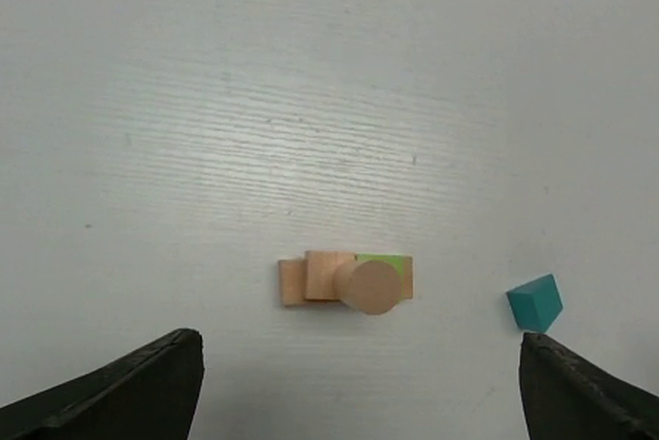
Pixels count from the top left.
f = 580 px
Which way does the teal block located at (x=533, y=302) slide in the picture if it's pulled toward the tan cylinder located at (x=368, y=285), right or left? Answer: left
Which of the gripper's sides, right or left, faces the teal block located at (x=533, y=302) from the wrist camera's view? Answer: right
